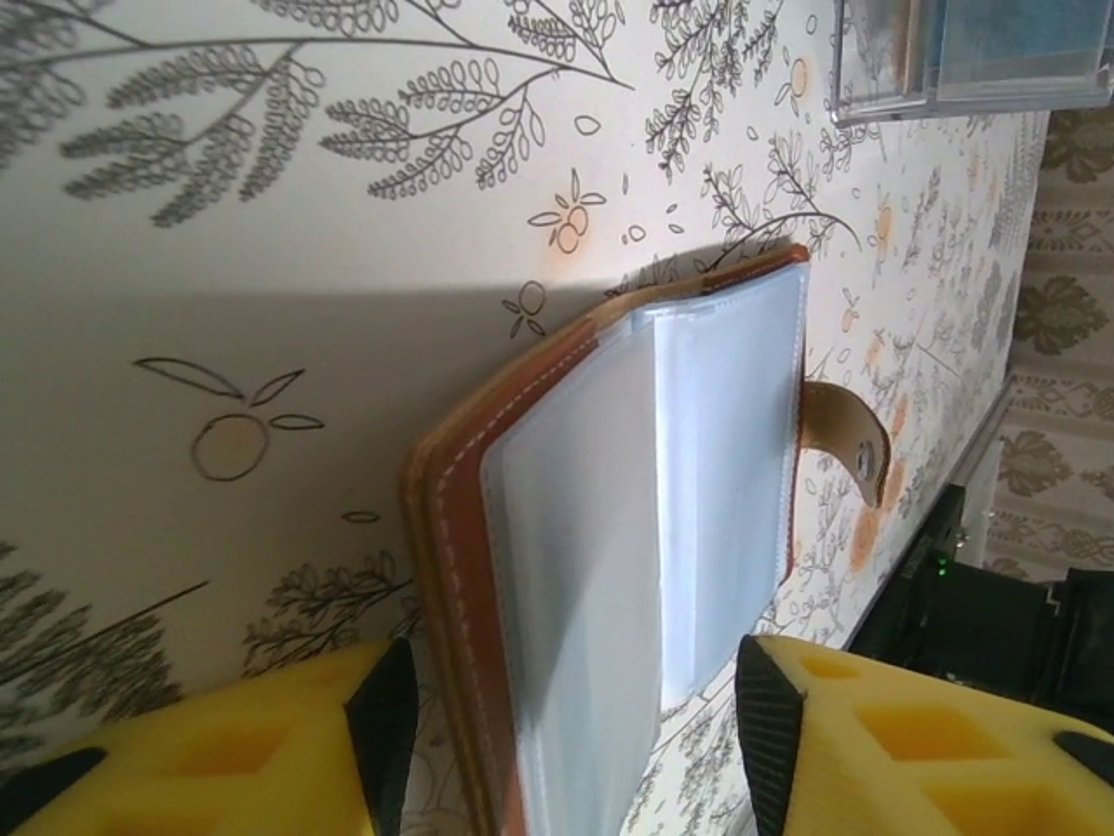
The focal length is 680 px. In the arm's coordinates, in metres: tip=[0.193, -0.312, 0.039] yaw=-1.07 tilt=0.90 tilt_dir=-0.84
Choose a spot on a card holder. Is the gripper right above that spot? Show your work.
Card holder: at (597, 505)
Going straight down, the gripper lands at: (529, 644)
Error right in the image ≈ 0.022 m
Error up in the image ≈ 0.014 m
Image right, in the arm's axes = (cos(yaw), sin(yaw)) = (cos(-1.07), sin(-1.07)) = (0.480, -0.877)
Image up, in the arm's axes = (-sin(yaw), cos(yaw)) = (0.877, 0.480)
Move = error right * image right + error up * image up = 0.022 * (0.480, -0.877) + 0.014 * (0.877, 0.480) = (0.023, -0.013) m
New position = tip + move = (0.193, -0.312) + (0.023, -0.013) = (0.216, -0.325) m
Distance to move = sqrt(0.023^2 + (-0.013)^2) = 0.026 m
Lined up (within 0.02 m)? 0.026 >= 0.02, so no
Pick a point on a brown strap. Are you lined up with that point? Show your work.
Brown strap: at (841, 427)
Going straight down, the gripper lands at: (529, 644)
Error right in the image ≈ 0.121 m
Error up in the image ≈ 0.005 m
Image right, in the arm's axes = (cos(yaw), sin(yaw)) = (cos(-1.07), sin(-1.07)) = (0.480, -0.877)
Image up, in the arm's axes = (-sin(yaw), cos(yaw)) = (0.877, 0.480)
Move = error right * image right + error up * image up = 0.121 * (0.480, -0.877) + 0.005 * (0.877, 0.480) = (0.062, -0.104) m
New position = tip + move = (0.193, -0.312) + (0.062, -0.104) = (0.255, -0.416) m
Distance to move = sqrt(0.062^2 + (-0.104)^2) = 0.121 m
Lined up (within 0.02 m)? 0.121 >= 0.02, so no
